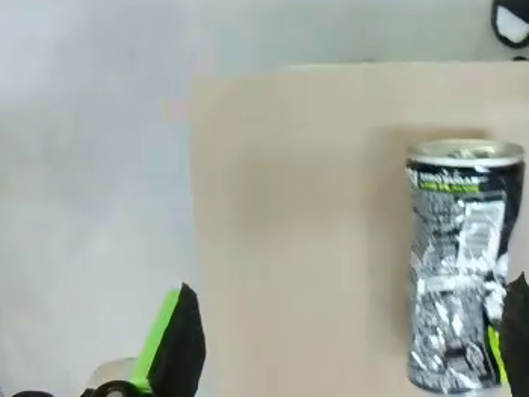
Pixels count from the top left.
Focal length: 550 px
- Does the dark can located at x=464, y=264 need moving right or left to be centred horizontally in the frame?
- left
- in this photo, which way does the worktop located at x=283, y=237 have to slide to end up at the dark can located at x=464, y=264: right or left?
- right
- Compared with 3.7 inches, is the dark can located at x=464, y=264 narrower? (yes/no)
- yes
